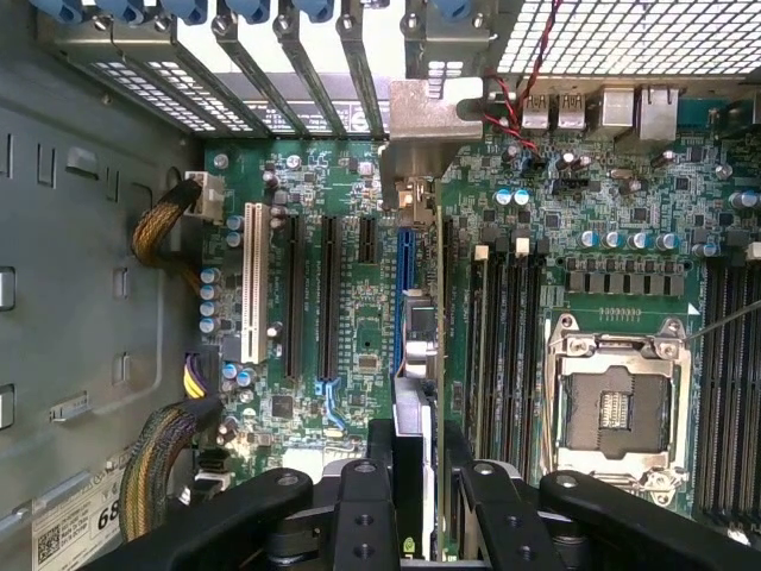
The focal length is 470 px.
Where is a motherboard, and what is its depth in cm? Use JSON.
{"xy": [592, 252], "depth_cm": 24.8}
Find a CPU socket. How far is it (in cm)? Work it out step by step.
Pixel: (616, 389)
Edges: (544, 407), (688, 412)
Size in the image = √((688 - 544)² + (412 - 407)²) = 144 px
Physical size ≈ 7.6 cm
Distance = focal length · physical size / size in the image = 470 · 7.6 / 144 = 24.8 cm
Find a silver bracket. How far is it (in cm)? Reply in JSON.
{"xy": [287, 26], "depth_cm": 14.7}
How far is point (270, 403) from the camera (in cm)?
26.3
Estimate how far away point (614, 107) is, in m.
0.218
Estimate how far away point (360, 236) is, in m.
0.249
